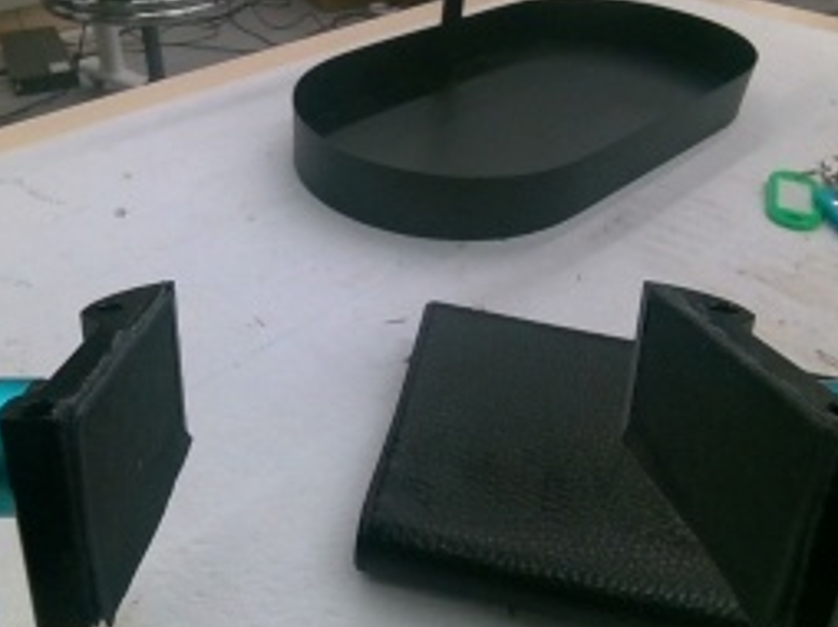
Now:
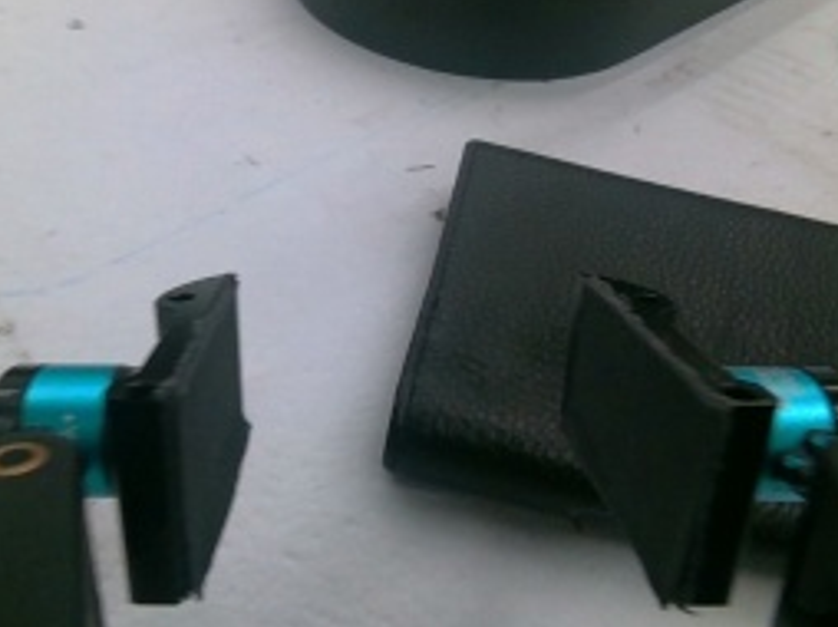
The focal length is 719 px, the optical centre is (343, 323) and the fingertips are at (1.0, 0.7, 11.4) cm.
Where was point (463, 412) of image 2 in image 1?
[413, 523]
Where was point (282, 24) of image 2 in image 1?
[286, 202]
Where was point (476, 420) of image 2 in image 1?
[422, 530]
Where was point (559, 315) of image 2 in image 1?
[493, 443]
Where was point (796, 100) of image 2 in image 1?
[717, 244]
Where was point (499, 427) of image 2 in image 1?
[440, 534]
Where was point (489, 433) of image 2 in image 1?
[432, 540]
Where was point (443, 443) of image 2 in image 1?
[400, 549]
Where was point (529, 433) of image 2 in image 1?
[464, 539]
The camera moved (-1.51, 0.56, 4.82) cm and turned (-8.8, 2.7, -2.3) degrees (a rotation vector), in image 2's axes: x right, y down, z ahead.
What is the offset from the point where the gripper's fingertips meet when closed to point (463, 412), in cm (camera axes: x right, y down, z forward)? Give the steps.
Match in image 1: (413, 523)
Lens distortion: small
Corrected for the turn = (413, 523) rotated by (8.8, -2.7, 2.3) degrees = (372, 409)
Shift in x = 372 - 463 = -91 px
Pixels from centre = 372 - 343 = 29 px
Depth = (focal length · move right - pixels from centre · move ahead) / shift = (719 · (-1.51) - 29 · 4.82) / (-91) = (-1085.69 - 139.78) / (-91) = -1225.47 / (-91) = 13.5 cm
Right of the camera = (x - centre x) · depth / focal length = (463 - 343) · 13.5 / 719 = 2.3 cm
Down from the camera = (y - centre y) · depth / focal length = (412 - 323) · 13.5 / 719 = 1.7 cm
Offset = (right, down, depth) - fingertips = (2.3, 1.7, 13.5) - (1.0, 0.7, 11.4) = (1.3, 1.0, 2.1) cm
Between the fingers? no
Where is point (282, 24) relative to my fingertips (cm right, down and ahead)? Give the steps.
Match in image 1: (286, 202)
Lens distortion: small
Corrected for the turn = (286, 202) rotated by (8.8, -2.7, 2.3) degrees = (256, 81)
Shift in y = 81 - 24 = 57 px
Pixels from centre = 81 - 323 = -242 px
Depth = (focal length · move down - pixels from centre · move ahead) / shift = (719 · 0.56 - (-242) · 4.82) / 57 = (402.64 - (-1166.44)) / 57 = 1569.08 / 57 = 27.5 cm
Right of the camera = (x - centre x) · depth / focal length = (282 - 343) · 27.5 / 719 = -2.3 cm
Down from the camera = (y - centre y) · depth / focal length = (24 - 323) · 27.5 / 719 = -11.4 cm
Offset = (right, down, depth) - fingertips = (-2.3, -11.4, 27.5) - (1.0, 0.7, 11.4) = (-3.3, -12.1, 16.1) cm
Between the fingers? no
